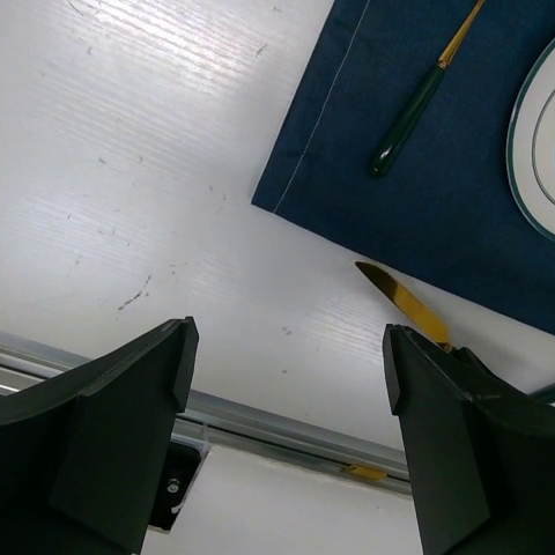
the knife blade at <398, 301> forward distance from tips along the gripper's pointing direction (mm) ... 143
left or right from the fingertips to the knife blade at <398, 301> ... right
